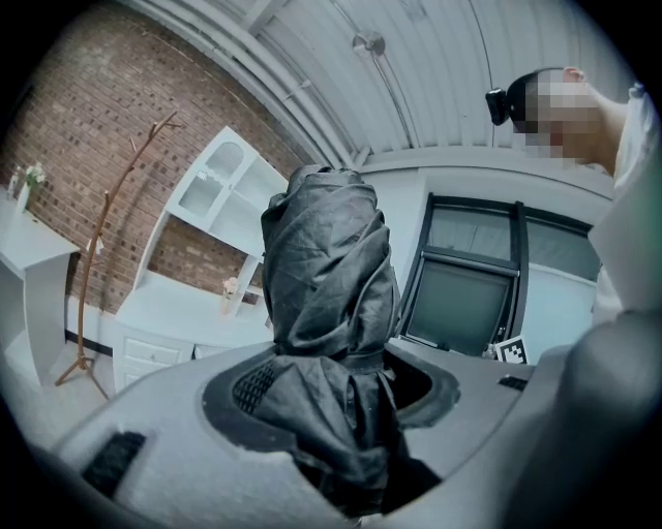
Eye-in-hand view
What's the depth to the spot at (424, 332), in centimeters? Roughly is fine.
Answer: 124 centimeters.
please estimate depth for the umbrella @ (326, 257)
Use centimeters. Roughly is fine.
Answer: 9 centimeters.
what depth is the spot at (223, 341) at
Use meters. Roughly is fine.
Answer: 0.70 meters.
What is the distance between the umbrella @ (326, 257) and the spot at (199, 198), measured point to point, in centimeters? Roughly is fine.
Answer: 107 centimeters.
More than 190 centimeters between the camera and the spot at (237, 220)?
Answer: No.
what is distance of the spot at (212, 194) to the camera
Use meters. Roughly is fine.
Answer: 0.77 meters.
